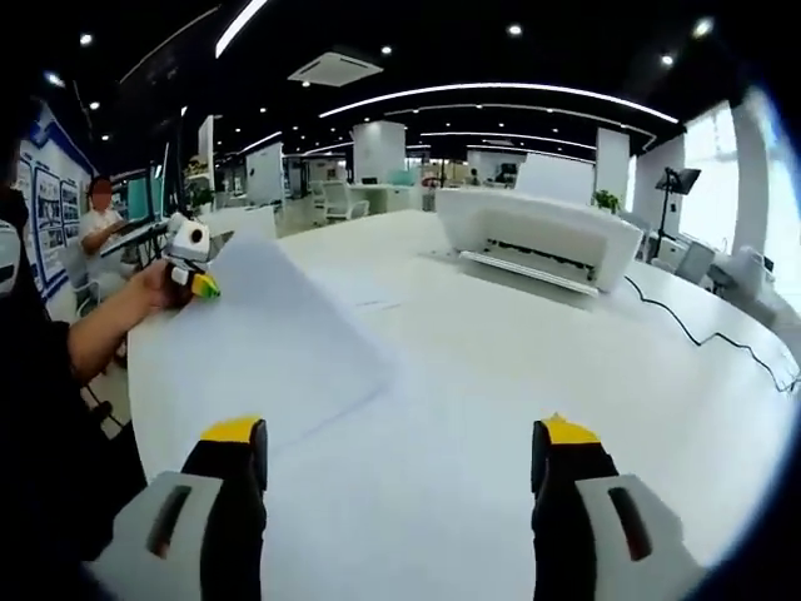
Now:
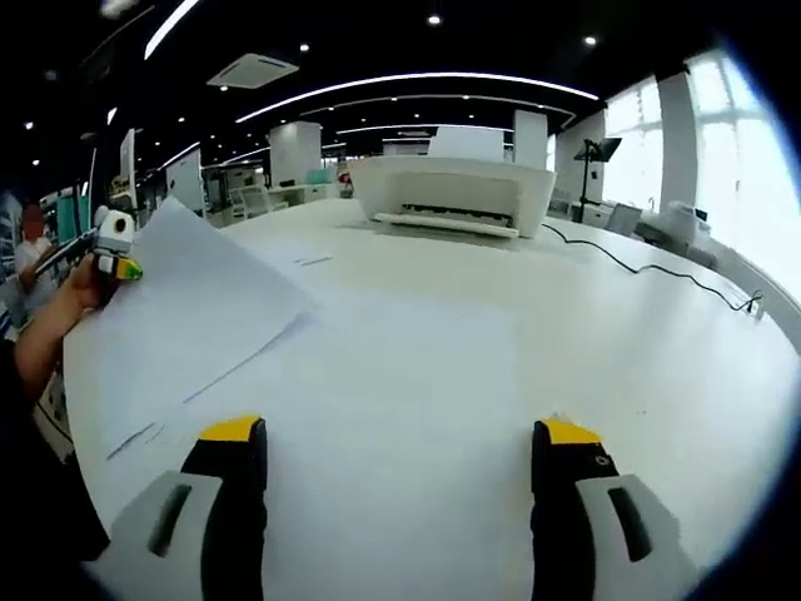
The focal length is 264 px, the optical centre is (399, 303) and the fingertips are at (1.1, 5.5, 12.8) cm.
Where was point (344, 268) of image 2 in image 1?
[419, 315]
